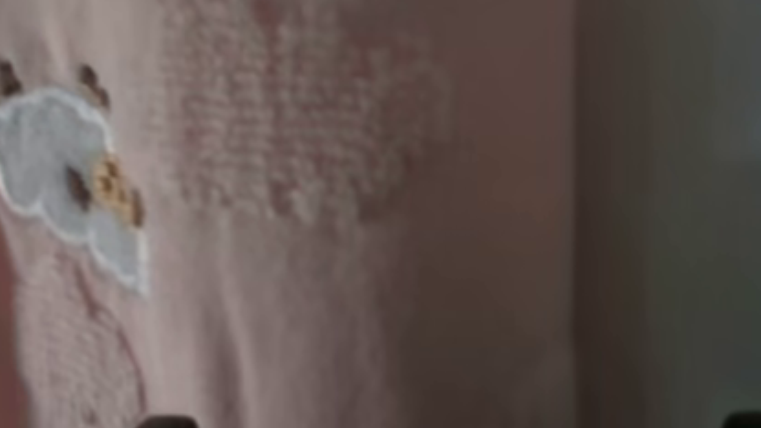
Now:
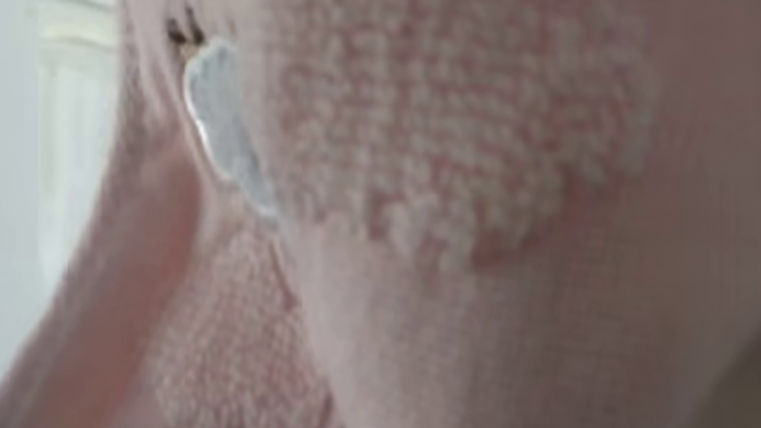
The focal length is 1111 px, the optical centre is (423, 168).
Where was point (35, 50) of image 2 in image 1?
out of view
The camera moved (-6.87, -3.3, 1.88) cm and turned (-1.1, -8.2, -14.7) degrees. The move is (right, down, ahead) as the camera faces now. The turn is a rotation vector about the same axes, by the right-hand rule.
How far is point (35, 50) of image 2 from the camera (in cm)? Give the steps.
In image 1: out of view, so can't triangulate
Estimated depth ≈ 47.4 cm
